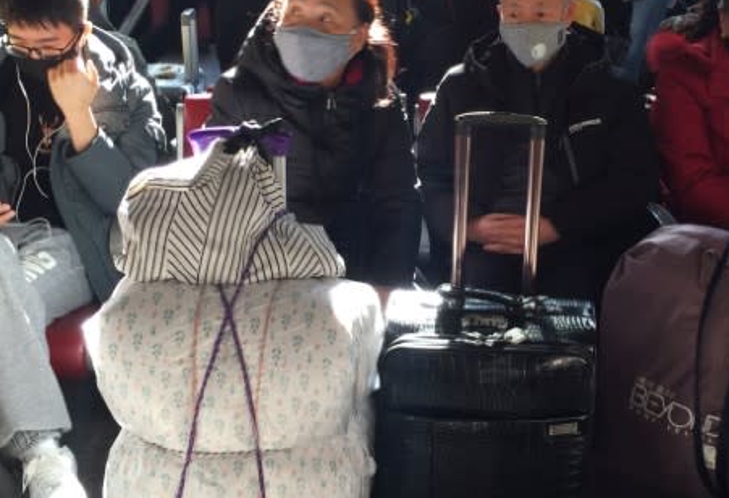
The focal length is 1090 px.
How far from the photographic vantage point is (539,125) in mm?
2210

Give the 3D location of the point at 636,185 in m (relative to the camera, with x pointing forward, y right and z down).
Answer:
(2.81, 0.71, -0.17)

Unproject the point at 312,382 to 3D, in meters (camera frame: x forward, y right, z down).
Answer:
(1.88, -0.09, 0.23)

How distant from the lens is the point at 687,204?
290 centimetres

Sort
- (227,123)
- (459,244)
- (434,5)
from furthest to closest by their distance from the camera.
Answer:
(434,5), (227,123), (459,244)

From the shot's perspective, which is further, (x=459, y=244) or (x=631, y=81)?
(x=631, y=81)

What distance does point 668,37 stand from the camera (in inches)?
122

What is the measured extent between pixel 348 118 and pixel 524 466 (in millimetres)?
1094

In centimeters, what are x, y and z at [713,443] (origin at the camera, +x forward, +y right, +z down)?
(222, 72, 40)

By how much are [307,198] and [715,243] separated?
3.42 ft

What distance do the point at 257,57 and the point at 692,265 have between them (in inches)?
46.3

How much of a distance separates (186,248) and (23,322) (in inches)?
26.8

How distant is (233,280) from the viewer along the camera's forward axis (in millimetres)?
1938

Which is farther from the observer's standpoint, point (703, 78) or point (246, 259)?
point (703, 78)

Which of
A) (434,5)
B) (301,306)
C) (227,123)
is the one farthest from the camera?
(434,5)

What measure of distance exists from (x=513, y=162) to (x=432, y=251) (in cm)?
34

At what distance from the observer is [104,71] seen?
9.00ft

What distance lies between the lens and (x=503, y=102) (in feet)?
9.33

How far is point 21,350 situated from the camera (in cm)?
240

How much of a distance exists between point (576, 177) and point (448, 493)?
1106 mm

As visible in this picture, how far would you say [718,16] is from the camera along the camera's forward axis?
308 centimetres

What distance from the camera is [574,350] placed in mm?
2006

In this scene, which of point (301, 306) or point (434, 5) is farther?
point (434, 5)
